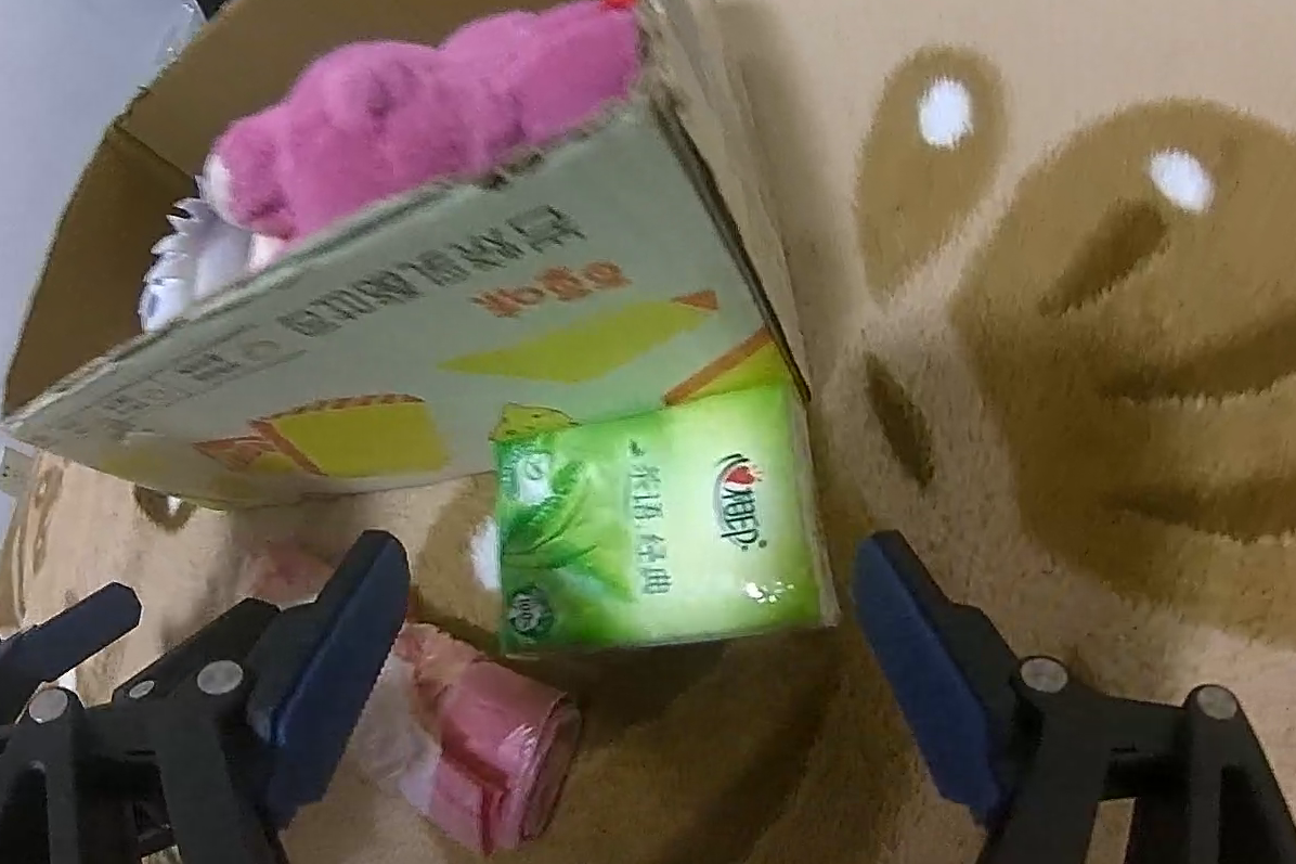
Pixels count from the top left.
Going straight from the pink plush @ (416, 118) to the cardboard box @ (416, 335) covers 4.1 cm.
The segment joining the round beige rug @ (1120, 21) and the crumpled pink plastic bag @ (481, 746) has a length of 29.9 cm.
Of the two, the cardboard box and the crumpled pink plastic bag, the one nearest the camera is the cardboard box.
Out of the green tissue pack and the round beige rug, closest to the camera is the green tissue pack.
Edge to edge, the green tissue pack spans 5.1 cm.
